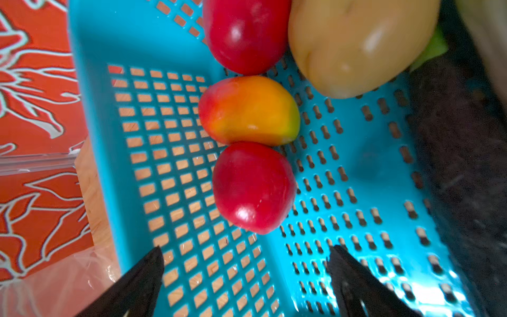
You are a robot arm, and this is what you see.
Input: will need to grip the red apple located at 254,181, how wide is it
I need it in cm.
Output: about 5.7 centimeters
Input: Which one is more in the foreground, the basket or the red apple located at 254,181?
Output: the red apple
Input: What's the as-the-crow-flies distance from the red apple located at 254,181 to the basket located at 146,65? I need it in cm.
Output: about 12.5 centimeters
